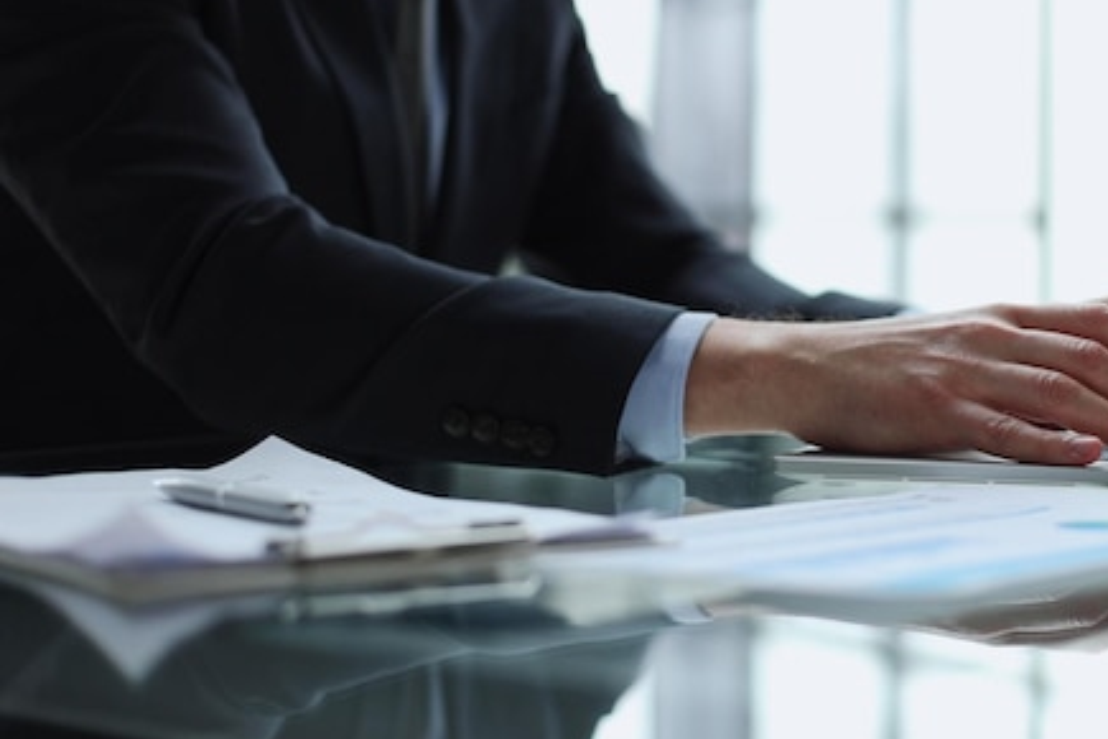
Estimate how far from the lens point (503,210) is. 1857 mm
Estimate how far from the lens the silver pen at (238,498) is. 880 mm
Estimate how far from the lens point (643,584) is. 820 mm
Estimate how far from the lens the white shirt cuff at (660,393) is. 1157 mm
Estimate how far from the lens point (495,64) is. 1834 mm
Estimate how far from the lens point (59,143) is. 1411 mm
